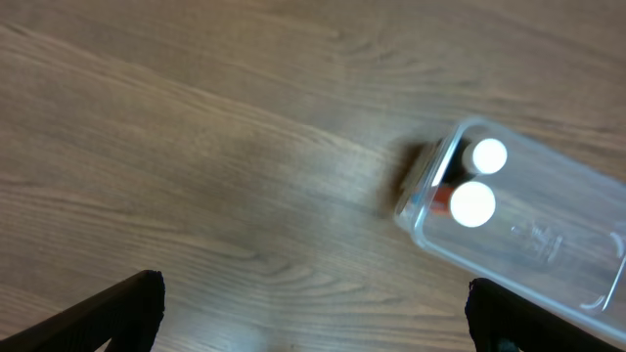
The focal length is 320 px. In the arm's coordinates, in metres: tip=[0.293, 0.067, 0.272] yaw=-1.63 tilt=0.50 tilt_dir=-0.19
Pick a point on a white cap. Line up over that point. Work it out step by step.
White cap: at (472, 199)
Going straight down, the gripper lands at: (295, 215)
Gap right in the picture ~ 0.142 m
Gap up in the picture ~ 0.023 m
Picture right, in the arm's axes = (cos(yaw), sin(yaw)) = (cos(-1.63), sin(-1.63)) = (-0.059, -0.998)
Picture up, in the arm's axes = (-sin(yaw), cos(yaw)) = (0.998, -0.059)
Move = gap right * picture right + gap up * picture up = 0.142 * (-0.059, -0.998) + 0.023 * (0.998, -0.059) = (0.015, -0.143) m
Target = tip + move = (0.293, 0.067) + (0.015, -0.143) = (0.308, -0.076) m
Length of the move = sqrt(0.015**2 + (-0.143)**2) = 0.144 m
Lined up already (within 0.02 m)? 0.144 >= 0.02, so no
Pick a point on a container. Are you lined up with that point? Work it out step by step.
Container: at (544, 245)
Going straight down, the gripper lands at: (295, 215)
Gap right in the picture ~ 0.311 m
Gap up in the picture ~ -0.037 m
Picture right, in the arm's axes = (cos(yaw), sin(yaw)) = (cos(-1.63), sin(-1.63)) = (-0.059, -0.998)
Picture up, in the arm's axes = (-sin(yaw), cos(yaw)) = (0.998, -0.059)
Move = gap right * picture right + gap up * picture up = 0.311 * (-0.059, -0.998) + (-0.037) * (0.998, -0.059) = (-0.055, -0.308) m
Target = tip + move = (0.293, 0.067) + (-0.055, -0.308) = (0.238, -0.241) m
Length of the move = sqrt((-0.055)**2 + (-0.308)**2) = 0.313 m
Lined up (within 0.02 m)? 0.313 >= 0.02, so no
